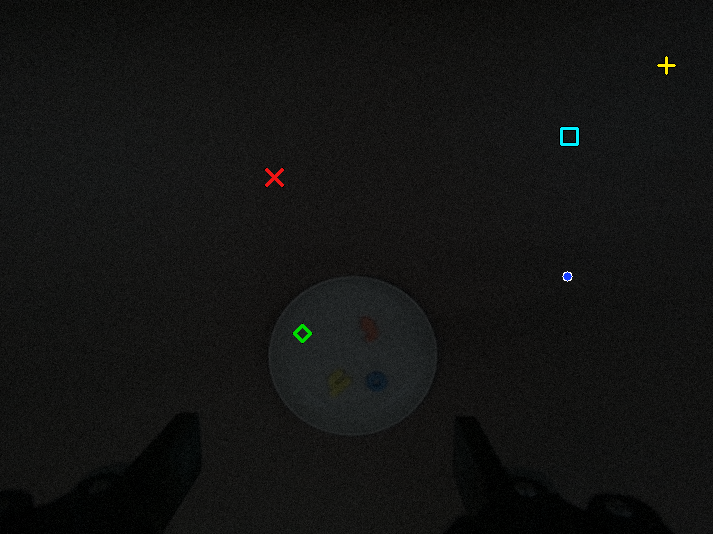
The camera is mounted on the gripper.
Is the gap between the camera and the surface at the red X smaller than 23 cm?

No.

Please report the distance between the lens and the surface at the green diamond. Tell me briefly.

51.9 cm or so.

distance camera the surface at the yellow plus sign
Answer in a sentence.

That's 48.2 cm.

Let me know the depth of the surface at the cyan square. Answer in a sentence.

That's 49.2 cm.

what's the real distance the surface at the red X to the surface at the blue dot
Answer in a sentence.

I get 36.9 cm.

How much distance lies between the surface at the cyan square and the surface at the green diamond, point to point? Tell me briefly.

About 38.7 cm apart.

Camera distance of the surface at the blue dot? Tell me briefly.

Roughly 52.1 cm.

